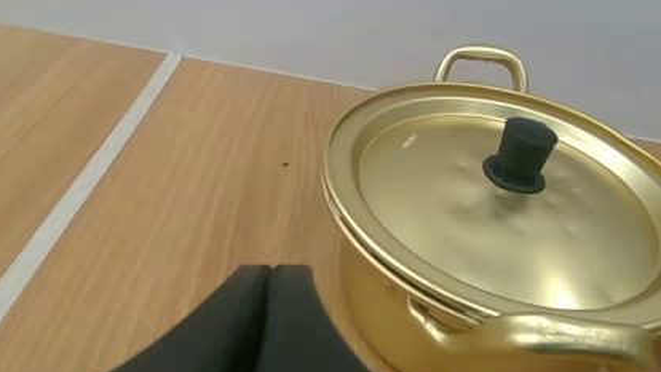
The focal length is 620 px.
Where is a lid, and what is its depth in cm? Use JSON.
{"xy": [561, 221], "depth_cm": 25.1}
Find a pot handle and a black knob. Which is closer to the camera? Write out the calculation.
Pot handle: at (526, 332), depth ≈ 20.1 cm
Black knob: at (529, 141), depth ≈ 25.6 cm
Compare the depths: 20.1 < 25.6
Answer: pot handle
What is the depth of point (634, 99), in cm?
46.9
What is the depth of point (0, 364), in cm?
24.0
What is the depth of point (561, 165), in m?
0.292
